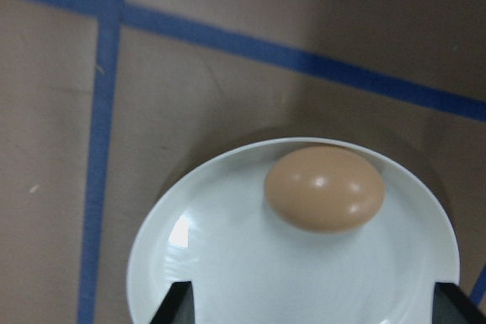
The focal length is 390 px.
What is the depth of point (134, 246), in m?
0.198
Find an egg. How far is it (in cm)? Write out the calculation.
Position in the image: (326, 188)
Endpoints: (264, 189), (384, 189)
Size in pixels = 384 - 264 = 120 px
Physical size ≈ 5.6 cm
Distance from the camera = focal length × physical size / size in pixels = 390 × 5.6 / 120 = 18.2 cm
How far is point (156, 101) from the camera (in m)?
0.190
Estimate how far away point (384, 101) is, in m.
0.197
